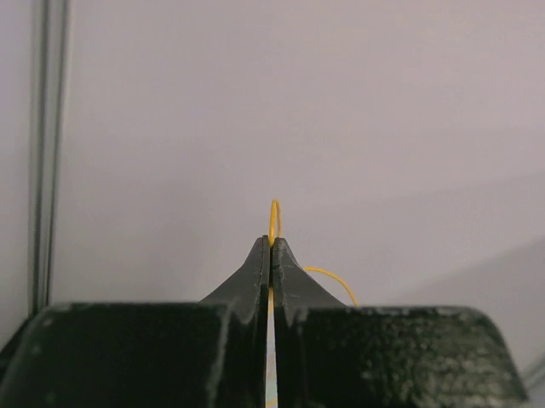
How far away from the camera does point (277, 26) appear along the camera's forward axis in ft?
1.485

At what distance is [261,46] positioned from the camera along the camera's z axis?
0.465 m

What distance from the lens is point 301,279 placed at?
0.097 meters

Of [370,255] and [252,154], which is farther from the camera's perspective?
[370,255]

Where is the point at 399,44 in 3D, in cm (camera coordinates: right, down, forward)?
(17.8, -23.3, 47.3)

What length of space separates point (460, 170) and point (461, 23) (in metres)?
0.236

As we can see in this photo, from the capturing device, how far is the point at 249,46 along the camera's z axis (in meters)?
0.465

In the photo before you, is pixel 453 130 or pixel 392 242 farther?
pixel 392 242

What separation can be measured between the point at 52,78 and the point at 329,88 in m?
0.398

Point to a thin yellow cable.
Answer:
(274,215)

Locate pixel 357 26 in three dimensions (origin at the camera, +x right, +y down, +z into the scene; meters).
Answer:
(0.113, -0.250, 0.458)

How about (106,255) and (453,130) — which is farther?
(106,255)

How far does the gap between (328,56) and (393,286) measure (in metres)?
0.487

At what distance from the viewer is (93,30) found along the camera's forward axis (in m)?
0.447

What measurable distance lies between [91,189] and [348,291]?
0.533 meters

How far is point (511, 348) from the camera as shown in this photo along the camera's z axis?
32.68 inches

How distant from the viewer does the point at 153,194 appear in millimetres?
587

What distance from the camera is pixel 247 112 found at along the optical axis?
0.516m
